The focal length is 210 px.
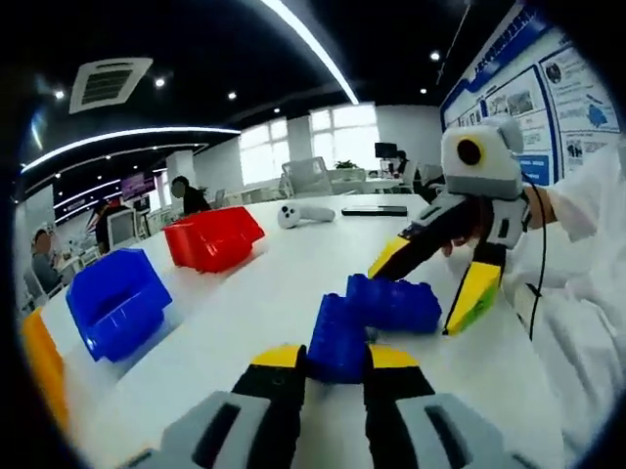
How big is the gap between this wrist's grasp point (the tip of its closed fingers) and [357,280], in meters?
0.040

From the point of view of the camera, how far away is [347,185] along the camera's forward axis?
2107mm

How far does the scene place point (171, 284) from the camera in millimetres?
243

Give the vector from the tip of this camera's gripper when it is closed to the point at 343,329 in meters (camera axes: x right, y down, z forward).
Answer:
(0.012, -0.005, -0.009)

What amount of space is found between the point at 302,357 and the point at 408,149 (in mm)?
4664

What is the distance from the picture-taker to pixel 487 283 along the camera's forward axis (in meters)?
0.090

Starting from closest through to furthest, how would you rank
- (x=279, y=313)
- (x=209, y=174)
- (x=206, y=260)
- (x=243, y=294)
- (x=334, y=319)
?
1. (x=334, y=319)
2. (x=279, y=313)
3. (x=243, y=294)
4. (x=206, y=260)
5. (x=209, y=174)

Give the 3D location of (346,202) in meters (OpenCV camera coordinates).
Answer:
(0.070, -0.175, 0.719)

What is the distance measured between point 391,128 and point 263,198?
10.616 feet

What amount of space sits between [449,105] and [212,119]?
192.04 inches

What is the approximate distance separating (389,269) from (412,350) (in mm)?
63

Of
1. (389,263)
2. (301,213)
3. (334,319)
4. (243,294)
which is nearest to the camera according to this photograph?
(334,319)

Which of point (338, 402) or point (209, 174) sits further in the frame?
point (209, 174)

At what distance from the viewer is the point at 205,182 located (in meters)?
5.266

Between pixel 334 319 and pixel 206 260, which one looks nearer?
pixel 334 319

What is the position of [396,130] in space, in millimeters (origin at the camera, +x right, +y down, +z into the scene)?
(1496, -2618, 3718)

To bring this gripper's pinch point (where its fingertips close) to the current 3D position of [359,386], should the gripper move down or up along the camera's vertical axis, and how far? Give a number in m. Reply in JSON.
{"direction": "down", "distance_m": 0.029}

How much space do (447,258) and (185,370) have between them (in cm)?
30.8

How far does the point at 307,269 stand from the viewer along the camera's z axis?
0.844 feet

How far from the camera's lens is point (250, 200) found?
4.360 m

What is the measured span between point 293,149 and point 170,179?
370.0cm

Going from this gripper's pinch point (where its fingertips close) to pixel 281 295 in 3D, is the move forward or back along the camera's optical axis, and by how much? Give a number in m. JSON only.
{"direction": "forward", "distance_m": 0.081}

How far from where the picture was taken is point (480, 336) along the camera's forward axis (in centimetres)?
11.5

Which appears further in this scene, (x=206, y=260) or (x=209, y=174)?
(x=209, y=174)

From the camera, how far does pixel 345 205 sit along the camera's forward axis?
0.655 m

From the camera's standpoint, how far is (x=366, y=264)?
253 mm

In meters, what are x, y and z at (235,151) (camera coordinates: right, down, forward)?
(-2.490, -2.711, 4.731)
